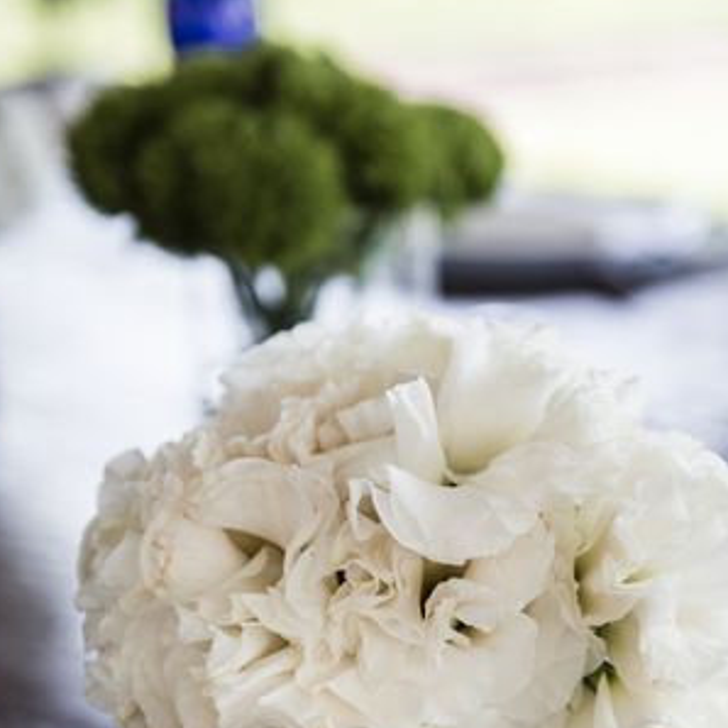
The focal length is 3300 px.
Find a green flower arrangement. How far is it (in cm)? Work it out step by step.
Location: (274, 169)
Edges: (69, 160), (499, 179)
Span in the image = √((499 - 69)² + (179 - 160)²) = 430 px
Real span ≈ 16.9 cm
Depth = focal length · real span / span in the image = 3300 · 16.9 / 430 = 129.7 cm
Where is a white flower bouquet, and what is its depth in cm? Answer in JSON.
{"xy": [440, 607], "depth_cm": 88.7}
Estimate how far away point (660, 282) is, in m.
1.837
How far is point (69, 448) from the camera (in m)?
1.531
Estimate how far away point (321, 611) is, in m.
0.892
